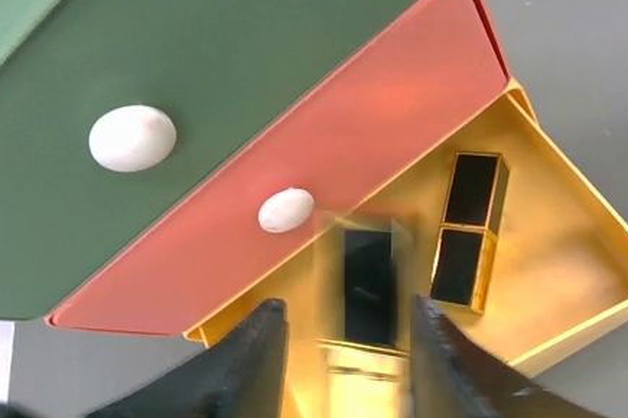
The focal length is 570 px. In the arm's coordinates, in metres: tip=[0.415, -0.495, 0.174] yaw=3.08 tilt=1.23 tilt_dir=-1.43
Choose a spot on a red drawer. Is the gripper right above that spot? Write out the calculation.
Red drawer: at (432, 69)
Spot straight below the gripper: (502, 358)
Gap right in the picture: about 0.020 m (measured parallel to the ground, though from here the point appears left of the landing spot)
Gap up in the picture: about 0.080 m
Picture right, in the arm's axes = (cos(yaw), sin(yaw)) = (cos(3.08), sin(3.08)) = (-0.998, 0.062)
Picture up, in the arm's axes = (-sin(yaw), cos(yaw)) = (-0.062, -0.998)
Move = gap right * picture right + gap up * picture up = 0.020 * (-0.998, 0.062) + 0.080 * (-0.062, -0.998) = (-0.025, -0.079) m
New position = tip + move = (0.415, -0.495) + (-0.025, -0.079) = (0.390, -0.574) m
Length of the move = sqrt((-0.025)^2 + (-0.079)^2) = 0.083 m
Lined up (within 0.02 m)? 0.083 >= 0.02, so no
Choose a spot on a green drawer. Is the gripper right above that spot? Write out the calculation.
Green drawer: at (211, 15)
Spot straight below the gripper: (502, 358)
Gap right in the picture: about -0.005 m
Gap up in the picture: about 0.061 m
Picture right, in the arm's axes = (cos(yaw), sin(yaw)) = (cos(3.08), sin(3.08)) = (-0.998, 0.062)
Picture up, in the arm's axes = (-sin(yaw), cos(yaw)) = (-0.062, -0.998)
Move = gap right * picture right + gap up * picture up = -0.005 * (-0.998, 0.062) + 0.061 * (-0.062, -0.998) = (0.001, -0.061) m
New position = tip + move = (0.415, -0.495) + (0.001, -0.061) = (0.416, -0.556) m
Length of the move = sqrt(0.001^2 + (-0.061)^2) = 0.061 m
Lined up (within 0.02 m)? 0.061 >= 0.02, so no
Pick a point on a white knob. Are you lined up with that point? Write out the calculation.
White knob: at (130, 139)
Spot straight below the gripper: (502, 358)
Gap right in the picture: about -0.032 m
Gap up in the picture: about 0.039 m
Picture right, in the arm's axes = (cos(yaw), sin(yaw)) = (cos(3.08), sin(3.08)) = (-0.998, 0.062)
Picture up, in the arm's axes = (-sin(yaw), cos(yaw)) = (-0.062, -0.998)
Move = gap right * picture right + gap up * picture up = -0.032 * (-0.998, 0.062) + 0.039 * (-0.062, -0.998) = (0.030, -0.041) m
New position = tip + move = (0.415, -0.495) + (0.030, -0.041) = (0.445, -0.536) m
Length of the move = sqrt(0.030^2 + (-0.041)^2) = 0.051 m
Lined up (within 0.02 m)? 0.051 >= 0.02, so no
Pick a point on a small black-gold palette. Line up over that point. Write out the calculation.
Small black-gold palette: at (468, 232)
Spot straight below the gripper: (502, 358)
Gap right in the picture: about -0.002 m
Gap up in the picture: about 0.055 m
Picture right, in the arm's axes = (cos(yaw), sin(yaw)) = (cos(3.08), sin(3.08)) = (-0.998, 0.062)
Picture up, in the arm's axes = (-sin(yaw), cos(yaw)) = (-0.062, -0.998)
Move = gap right * picture right + gap up * picture up = -0.002 * (-0.998, 0.062) + 0.055 * (-0.062, -0.998) = (-0.001, -0.055) m
New position = tip + move = (0.415, -0.495) + (-0.001, -0.055) = (0.414, -0.550) m
Length of the move = sqrt((-0.001)^2 + (-0.055)^2) = 0.055 m
Lined up before the move (within 0.02 m)? 0.055 >= 0.02, so no
